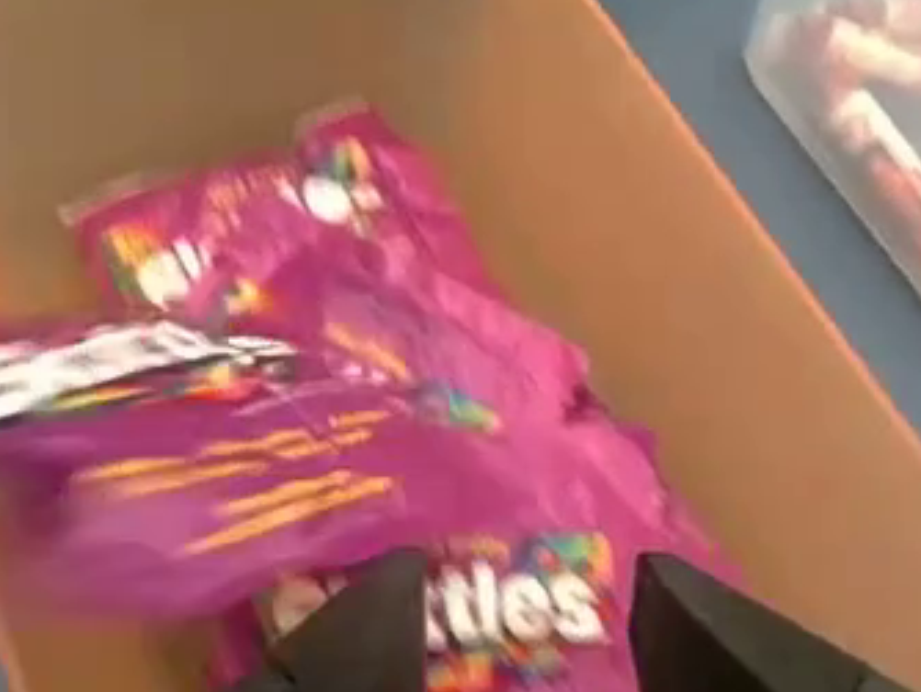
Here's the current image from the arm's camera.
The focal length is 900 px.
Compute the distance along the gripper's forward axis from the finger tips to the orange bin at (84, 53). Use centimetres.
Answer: 7.9 centimeters
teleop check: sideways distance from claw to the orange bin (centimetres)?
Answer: left 7.8 centimeters
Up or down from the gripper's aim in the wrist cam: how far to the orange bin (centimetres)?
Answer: up 6.2 centimeters
